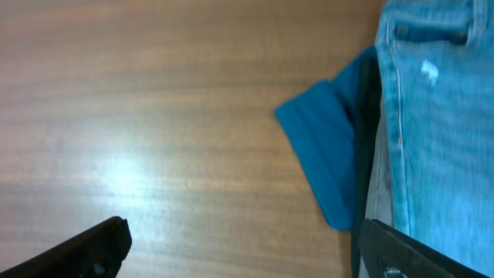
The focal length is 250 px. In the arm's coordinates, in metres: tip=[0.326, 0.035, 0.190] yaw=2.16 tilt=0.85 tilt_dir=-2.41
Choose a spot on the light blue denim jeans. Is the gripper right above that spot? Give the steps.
Light blue denim jeans: at (434, 41)
Going straight down, the gripper lands at: (274, 241)
Gap right in the picture ≈ 0.210 m
Gap up in the picture ≈ 0.229 m
Picture right, in the arm's axes = (cos(yaw), sin(yaw)) = (cos(2.16), sin(2.16)) = (-0.556, 0.831)
Picture up, in the arm's axes = (-sin(yaw), cos(yaw)) = (-0.831, -0.556)
Move = gap right × picture right + gap up × picture up = 0.210 × (-0.556, 0.831) + 0.229 × (-0.831, -0.556) = (-0.307, 0.047) m
Goal = tip + move = (0.326, 0.035) + (-0.307, 0.047) = (0.019, 0.082) m
Length of the move = √((-0.307)² + 0.047²) = 0.311 m
Lined up (within 0.02 m)? 0.311 ≥ 0.02, so no
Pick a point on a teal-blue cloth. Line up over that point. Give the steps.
Teal-blue cloth: at (316, 116)
Going straight down, the gripper lands at: (274, 241)
Gap right in the picture ≈ 0.060 m
Gap up in the picture ≈ 0.147 m
Picture right, in the arm's axes = (cos(yaw), sin(yaw)) = (cos(2.16), sin(2.16)) = (-0.556, 0.831)
Picture up, in the arm's axes = (-sin(yaw), cos(yaw)) = (-0.831, -0.556)
Move = gap right × picture right + gap up × picture up = 0.060 × (-0.556, 0.831) + 0.147 × (-0.831, -0.556) = (-0.156, -0.032) m
Goal = tip + move = (0.326, 0.035) + (-0.156, -0.032) = (0.170, 0.003) m
Length of the move = √((-0.156)² + (-0.032)²) = 0.159 m
Already lined up (within 0.02 m)? 0.159 ≥ 0.02, so no
